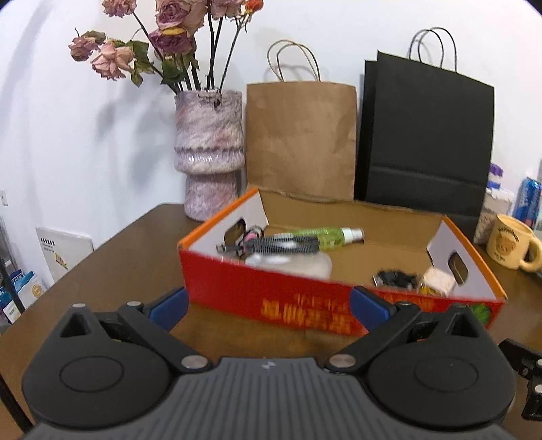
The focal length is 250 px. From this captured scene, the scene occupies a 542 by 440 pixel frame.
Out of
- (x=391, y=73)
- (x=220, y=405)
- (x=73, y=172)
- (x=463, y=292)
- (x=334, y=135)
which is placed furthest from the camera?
(x=73, y=172)

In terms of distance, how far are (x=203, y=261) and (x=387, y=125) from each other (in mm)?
342

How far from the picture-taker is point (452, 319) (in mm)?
73

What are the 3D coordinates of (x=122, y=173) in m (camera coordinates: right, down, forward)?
(-0.397, -0.143, 0.589)

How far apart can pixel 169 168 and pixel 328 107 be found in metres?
0.39

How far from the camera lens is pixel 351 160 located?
1.401 feet

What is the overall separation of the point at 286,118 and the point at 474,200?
38.9cm

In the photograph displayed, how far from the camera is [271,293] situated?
0.22 metres

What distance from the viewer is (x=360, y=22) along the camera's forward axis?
36.3 cm

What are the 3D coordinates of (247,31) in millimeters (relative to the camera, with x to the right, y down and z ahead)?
(-46, -405, 409)

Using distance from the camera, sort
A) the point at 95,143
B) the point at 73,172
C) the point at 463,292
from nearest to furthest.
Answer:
1. the point at 463,292
2. the point at 95,143
3. the point at 73,172

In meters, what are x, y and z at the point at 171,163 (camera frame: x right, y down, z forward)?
(-0.231, -0.149, 0.555)

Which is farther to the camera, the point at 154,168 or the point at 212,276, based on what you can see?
the point at 154,168

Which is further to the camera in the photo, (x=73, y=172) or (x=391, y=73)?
(x=73, y=172)

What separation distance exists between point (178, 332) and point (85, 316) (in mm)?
169

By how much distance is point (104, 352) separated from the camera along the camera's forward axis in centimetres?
5.4

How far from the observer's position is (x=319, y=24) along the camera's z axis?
38.1 cm

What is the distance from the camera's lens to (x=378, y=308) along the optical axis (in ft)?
0.34

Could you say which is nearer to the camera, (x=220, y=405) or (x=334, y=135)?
(x=220, y=405)

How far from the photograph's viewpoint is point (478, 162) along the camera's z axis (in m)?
0.33

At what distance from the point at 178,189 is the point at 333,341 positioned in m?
0.50

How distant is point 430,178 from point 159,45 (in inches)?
19.00

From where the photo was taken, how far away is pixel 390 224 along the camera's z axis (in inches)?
14.95
